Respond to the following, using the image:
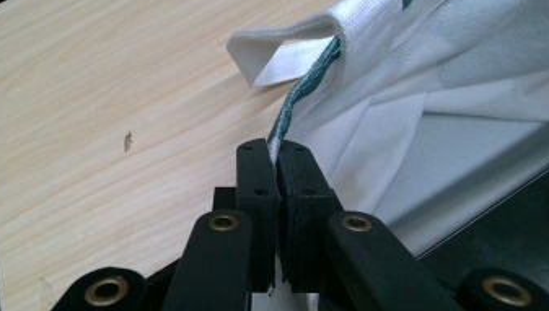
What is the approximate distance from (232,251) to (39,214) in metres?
0.220

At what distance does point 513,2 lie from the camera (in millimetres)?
185

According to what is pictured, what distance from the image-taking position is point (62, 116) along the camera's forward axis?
25.9 cm

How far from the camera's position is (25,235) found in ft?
0.720

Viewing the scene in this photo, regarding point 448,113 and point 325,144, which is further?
point 448,113

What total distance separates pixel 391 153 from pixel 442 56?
0.058 m

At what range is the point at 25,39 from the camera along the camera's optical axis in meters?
0.301

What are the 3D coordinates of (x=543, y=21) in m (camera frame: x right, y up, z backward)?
(0.140, 0.070, -0.198)

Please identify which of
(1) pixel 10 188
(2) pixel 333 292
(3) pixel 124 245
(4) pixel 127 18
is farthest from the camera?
(4) pixel 127 18

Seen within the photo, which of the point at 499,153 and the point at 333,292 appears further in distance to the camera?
the point at 499,153

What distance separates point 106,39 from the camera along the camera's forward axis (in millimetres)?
289

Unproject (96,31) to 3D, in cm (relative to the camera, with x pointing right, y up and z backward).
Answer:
(-15.2, 10.6, -29.5)

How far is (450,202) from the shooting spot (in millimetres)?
203

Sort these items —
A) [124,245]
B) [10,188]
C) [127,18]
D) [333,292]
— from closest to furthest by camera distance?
1. [333,292]
2. [124,245]
3. [10,188]
4. [127,18]

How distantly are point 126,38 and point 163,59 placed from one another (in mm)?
45

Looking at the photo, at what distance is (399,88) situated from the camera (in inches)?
8.09

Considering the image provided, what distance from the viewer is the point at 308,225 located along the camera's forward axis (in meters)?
0.084

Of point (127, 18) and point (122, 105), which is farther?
point (127, 18)

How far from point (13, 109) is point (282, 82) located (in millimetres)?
215

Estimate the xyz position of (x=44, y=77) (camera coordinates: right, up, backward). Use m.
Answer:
(-0.189, 0.065, -0.278)

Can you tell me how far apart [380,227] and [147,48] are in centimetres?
25.9

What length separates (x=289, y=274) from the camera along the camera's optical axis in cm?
8.6

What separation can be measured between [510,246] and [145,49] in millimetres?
276
